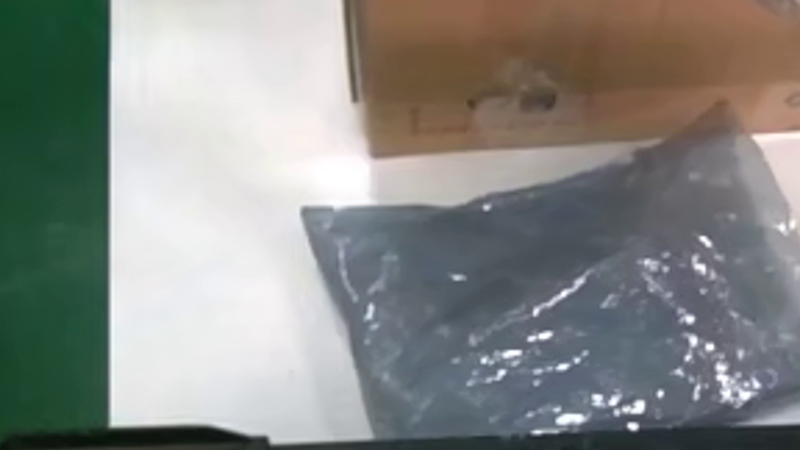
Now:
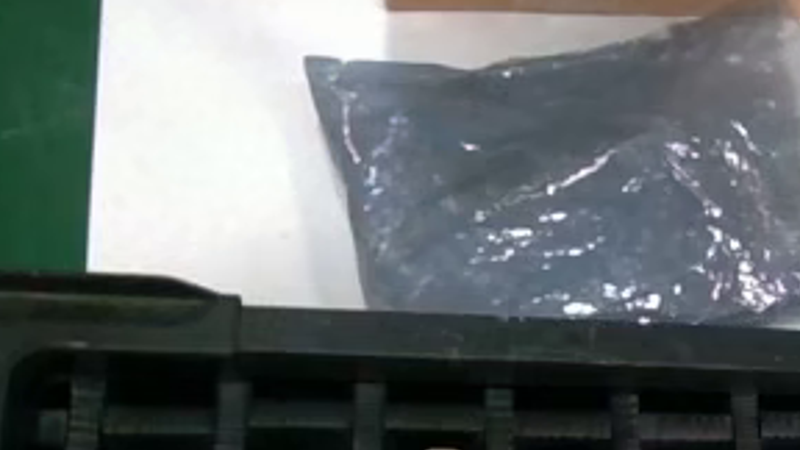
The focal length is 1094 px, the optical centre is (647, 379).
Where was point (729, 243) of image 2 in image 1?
[704, 346]
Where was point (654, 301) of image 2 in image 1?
[639, 406]
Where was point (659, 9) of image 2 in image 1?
[622, 136]
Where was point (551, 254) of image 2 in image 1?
[540, 370]
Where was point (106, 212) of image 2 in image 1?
[122, 364]
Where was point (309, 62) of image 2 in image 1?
[306, 212]
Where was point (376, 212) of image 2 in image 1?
[376, 345]
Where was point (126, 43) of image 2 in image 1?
[134, 207]
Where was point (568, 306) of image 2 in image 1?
[560, 418]
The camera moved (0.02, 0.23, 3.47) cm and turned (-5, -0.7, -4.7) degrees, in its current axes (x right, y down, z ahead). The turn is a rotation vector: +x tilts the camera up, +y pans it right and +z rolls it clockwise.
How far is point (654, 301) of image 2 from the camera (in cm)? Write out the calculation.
Match in image 1: (639, 406)
Lens distortion: small
Corrected for the turn = (639, 406) rotated by (5, 0.7, 4.7) degrees = (654, 310)
Shift in y = 310 - 301 = 9 px, too small to triangulate
Estimated depth ≈ 46.1 cm
